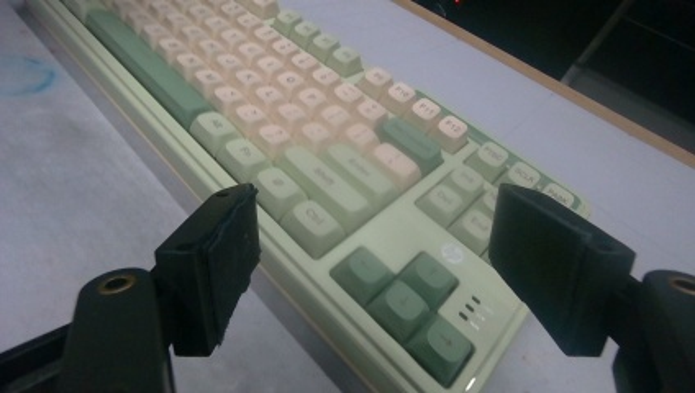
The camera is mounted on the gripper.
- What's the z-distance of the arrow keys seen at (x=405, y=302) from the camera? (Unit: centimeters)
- 12.9 centimeters.
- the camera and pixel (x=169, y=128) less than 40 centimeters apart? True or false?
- True.
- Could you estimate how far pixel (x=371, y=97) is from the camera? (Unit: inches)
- 8.6 inches.
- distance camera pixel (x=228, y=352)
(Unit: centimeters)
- 13.1 centimeters.
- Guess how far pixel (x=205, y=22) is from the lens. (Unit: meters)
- 0.230 meters.
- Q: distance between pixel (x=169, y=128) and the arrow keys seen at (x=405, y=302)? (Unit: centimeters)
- 13.6 centimeters.
